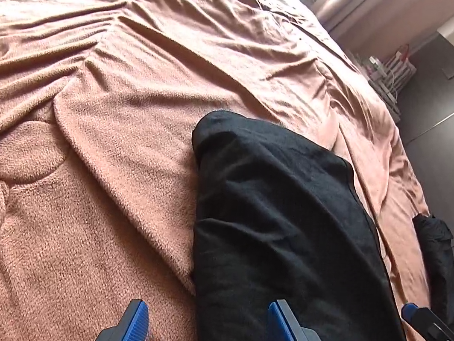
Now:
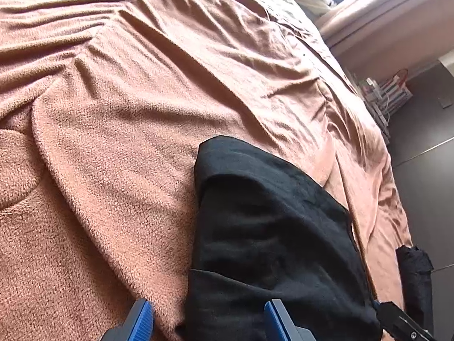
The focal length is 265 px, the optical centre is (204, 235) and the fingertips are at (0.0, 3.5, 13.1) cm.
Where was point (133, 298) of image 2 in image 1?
[151, 247]
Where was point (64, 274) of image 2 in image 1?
[90, 230]
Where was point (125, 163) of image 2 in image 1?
[138, 140]
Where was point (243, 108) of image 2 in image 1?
[242, 90]
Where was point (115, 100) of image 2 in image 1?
[125, 91]
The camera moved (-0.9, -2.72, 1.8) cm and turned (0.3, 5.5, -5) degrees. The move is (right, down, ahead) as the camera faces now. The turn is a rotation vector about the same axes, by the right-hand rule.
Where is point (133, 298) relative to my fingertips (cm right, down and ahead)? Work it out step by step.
Same point in image 1: (151, 247)
Lens distortion: small
Corrected for the turn = (151, 247) rotated by (-0.3, -5.5, 5) degrees = (123, 243)
Shift in y = 243 − 298 = -55 px
Pixels from centre = 243 − 235 = 8 px
Depth = (focal length × move down − pixels from centre × move ahead) ÷ shift = (265 × (-2.72) − 8 × 1.8) ÷ (-55) = (-720.8 − 14.4) ÷ (-55) = -735.2 ÷ (-55) = 13.4 cm
Right of the camera ≈ -3.8 cm
Down from the camera ≈ 3.3 cm
From the fingertips = (right, down, depth) − fingertips = (-3.8, 3.3, 13.4) − (0.0, 3.5, 13.1) = (-3.8, -0.2, 0.3) cm
Is that point where the fingertips would close? maybe
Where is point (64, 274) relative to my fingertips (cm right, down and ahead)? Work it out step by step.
Same point in image 1: (90, 230)
Lens distortion: too large to triangulate
Depth by eye ≈ 11.4 cm
Right of the camera ≈ -6.8 cm
Down from the camera ≈ 1.9 cm
From the fingertips = (right, down, depth) − fingertips = (-6.8, 1.9, 11.4) − (0.0, 3.5, 13.1) = (-6.8, -1.6, -1.7) cm
Is that point where the fingertips would close? no
